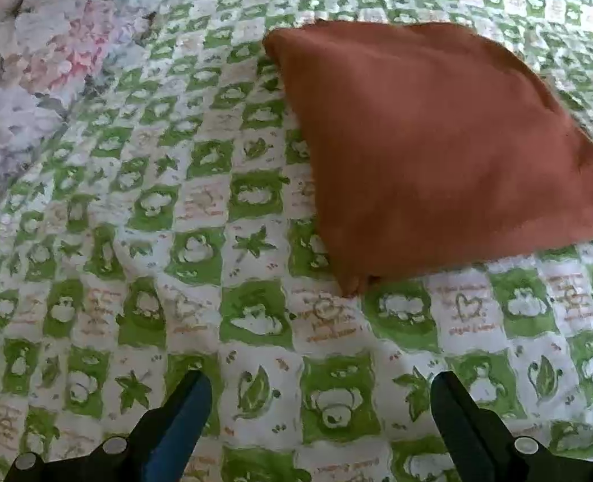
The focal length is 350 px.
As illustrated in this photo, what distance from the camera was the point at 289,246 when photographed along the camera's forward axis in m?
0.208

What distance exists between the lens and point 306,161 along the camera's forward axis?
9.82 inches

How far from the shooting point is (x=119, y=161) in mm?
289

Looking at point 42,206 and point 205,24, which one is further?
point 205,24

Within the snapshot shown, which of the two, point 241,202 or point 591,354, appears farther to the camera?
point 241,202

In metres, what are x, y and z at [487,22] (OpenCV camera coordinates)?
(0.257, -0.320, 0.361)

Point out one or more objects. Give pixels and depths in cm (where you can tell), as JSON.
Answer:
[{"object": "rust-brown cloth", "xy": [440, 146], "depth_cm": 19.6}, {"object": "crumpled floral cloth", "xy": [19, 91]}, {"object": "green-and-white checked bedspread", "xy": [271, 310], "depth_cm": 18.4}]

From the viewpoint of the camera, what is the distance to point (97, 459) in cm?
6.0

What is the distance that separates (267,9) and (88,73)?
254mm

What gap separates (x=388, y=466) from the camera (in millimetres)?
126

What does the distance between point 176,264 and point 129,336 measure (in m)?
0.055

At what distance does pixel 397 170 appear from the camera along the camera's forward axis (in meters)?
0.191

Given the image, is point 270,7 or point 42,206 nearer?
point 42,206

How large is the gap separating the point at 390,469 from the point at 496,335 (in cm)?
9.1

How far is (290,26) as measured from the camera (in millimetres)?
376

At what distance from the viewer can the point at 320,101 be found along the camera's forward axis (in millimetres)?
229

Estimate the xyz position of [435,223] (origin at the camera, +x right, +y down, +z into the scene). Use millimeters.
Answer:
(74, -11, 175)

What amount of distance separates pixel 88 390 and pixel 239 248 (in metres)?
0.132
